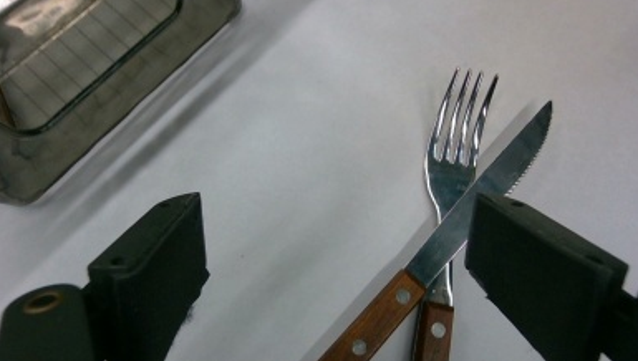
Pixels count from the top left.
Q: Tell me the distance between the spot at pixel (x=337, y=298) and the riveted wooden handle located at (x=395, y=305).
A: 0.025m
Q: Give an estimate of the distance between the spot at pixel (x=557, y=298) and the spot at pixel (x=597, y=206).
A: 0.134m
Q: The spot at pixel (x=630, y=216) vs the spot at pixel (x=557, y=298): is the first one farther from the camera? (Y/N)
A: Y
Q: Depth check: is the riveted wooden handle located at (x=395, y=305) in front of the spot at pixel (x=274, y=75) from the camera's point of view? (Y/N)
A: Y
Q: Is the spot at pixel (x=337, y=298) out past 0.1m from the camera? (Y/N)
A: Y
